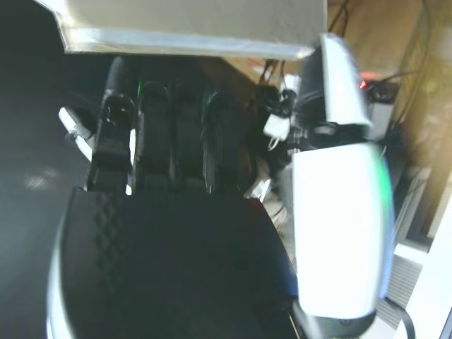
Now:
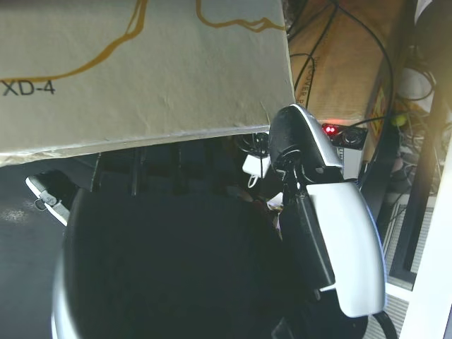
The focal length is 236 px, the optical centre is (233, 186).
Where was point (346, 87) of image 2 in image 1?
[380, 39]
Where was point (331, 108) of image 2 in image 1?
[363, 61]
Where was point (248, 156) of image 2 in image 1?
[271, 116]
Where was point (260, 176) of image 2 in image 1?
[281, 138]
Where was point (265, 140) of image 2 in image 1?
[290, 97]
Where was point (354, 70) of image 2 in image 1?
[391, 21]
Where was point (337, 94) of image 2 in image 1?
[370, 47]
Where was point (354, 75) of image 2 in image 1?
[390, 26]
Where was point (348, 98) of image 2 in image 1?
[382, 51]
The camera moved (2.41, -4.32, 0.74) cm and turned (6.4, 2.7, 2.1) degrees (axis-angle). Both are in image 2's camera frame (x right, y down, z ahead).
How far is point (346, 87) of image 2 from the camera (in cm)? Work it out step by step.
In image 1: (380, 39)
Lens distortion: too large to triangulate
Depth by eye ≈ 52.2 cm
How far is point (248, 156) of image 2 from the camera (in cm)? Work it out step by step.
In image 1: (271, 116)
Lens distortion: small
Corrected for the turn = (271, 116) rotated by (-6.4, -2.7, -2.1) degrees = (257, 143)
Shift in y = 143 - 156 = -13 px
Pixels from centre = 143 - 186 = -43 px
Depth = (focal length × move down - pixels from centre × move ahead) / shift = (236 × (-4.32) - (-43) × 0.74) / (-13) = (-1019.52 - (-31.82)) / (-13) = -987.7 / (-13) = 76.0 cm
